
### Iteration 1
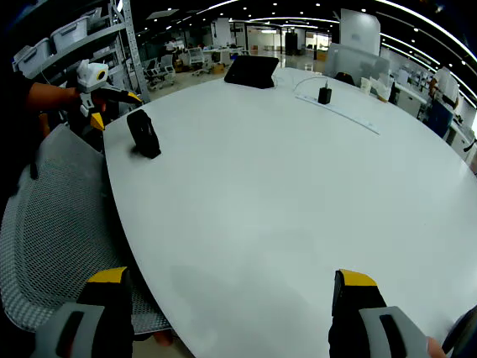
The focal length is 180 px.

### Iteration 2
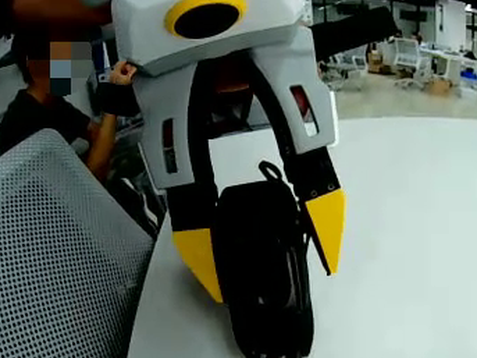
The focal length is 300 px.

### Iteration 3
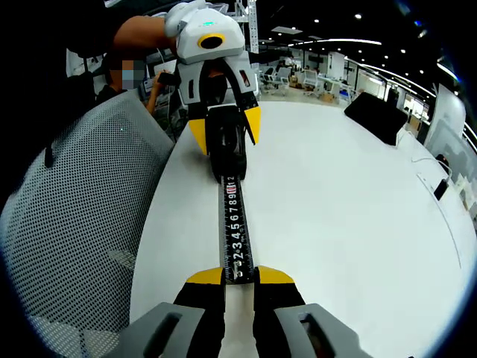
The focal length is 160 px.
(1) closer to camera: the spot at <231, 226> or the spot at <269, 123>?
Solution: The spot at <231, 226> is the nearer one.
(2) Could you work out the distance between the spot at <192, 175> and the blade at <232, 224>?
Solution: They're about 10.6 centimeters apart.
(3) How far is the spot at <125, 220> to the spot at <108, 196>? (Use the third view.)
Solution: Looks like 4.1 centimeters.
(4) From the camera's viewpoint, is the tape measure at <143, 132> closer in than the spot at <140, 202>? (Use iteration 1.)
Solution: Nope.
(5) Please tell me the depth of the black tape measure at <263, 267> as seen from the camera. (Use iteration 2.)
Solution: Roughly 13.1 centimeters.
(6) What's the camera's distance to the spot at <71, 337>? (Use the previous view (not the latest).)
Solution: Estimated at 17.2 centimeters.
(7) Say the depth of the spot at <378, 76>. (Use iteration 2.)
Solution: Estimated at 379.2 centimeters.
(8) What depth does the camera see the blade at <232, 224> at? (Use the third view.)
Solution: I'd say 14.9 centimeters.
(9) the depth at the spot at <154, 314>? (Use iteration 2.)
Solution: Maybe 20.0 centimeters.
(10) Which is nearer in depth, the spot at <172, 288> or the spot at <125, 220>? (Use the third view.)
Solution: Going with the spot at <172, 288>.
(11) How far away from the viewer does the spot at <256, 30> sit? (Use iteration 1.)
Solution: It's roughly 401.2 centimeters from the lens.
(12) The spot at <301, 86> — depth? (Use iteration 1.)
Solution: About 61.8 centimeters.
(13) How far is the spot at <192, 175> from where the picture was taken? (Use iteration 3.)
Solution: Maybe 21.8 centimeters.
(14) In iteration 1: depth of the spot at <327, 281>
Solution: The depth is 15.2 centimeters.
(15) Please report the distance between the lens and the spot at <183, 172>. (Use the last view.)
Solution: 22.5 centimeters from the camera.
